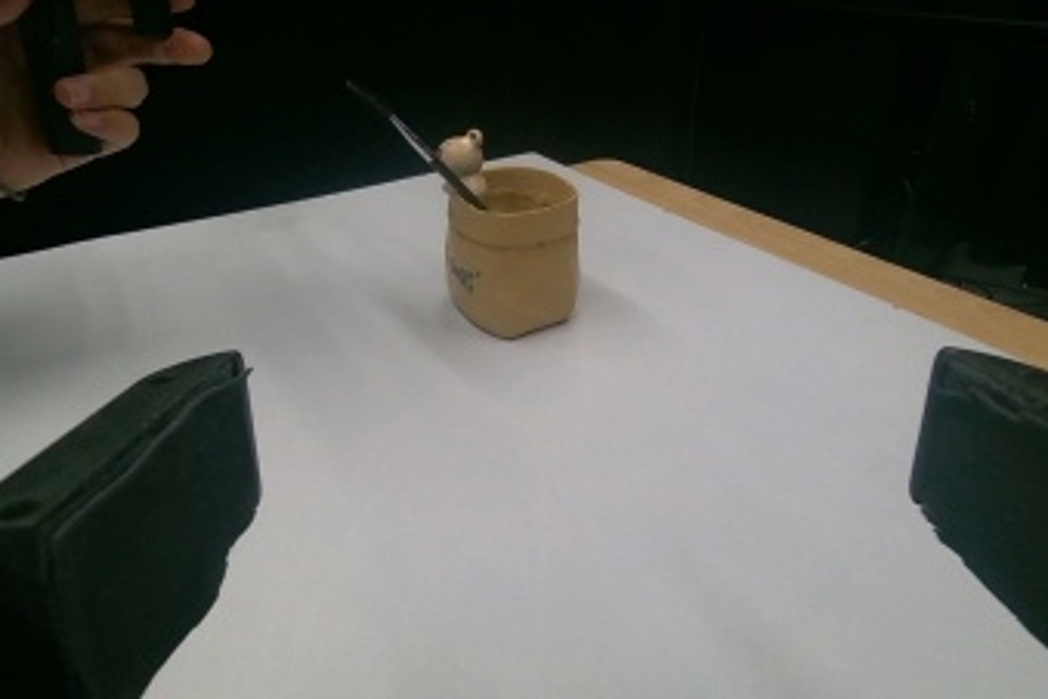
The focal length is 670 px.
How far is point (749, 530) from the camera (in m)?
0.263
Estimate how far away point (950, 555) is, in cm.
25.0
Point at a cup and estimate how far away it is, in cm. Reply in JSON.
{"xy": [511, 242], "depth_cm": 35.4}
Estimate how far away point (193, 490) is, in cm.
7.2
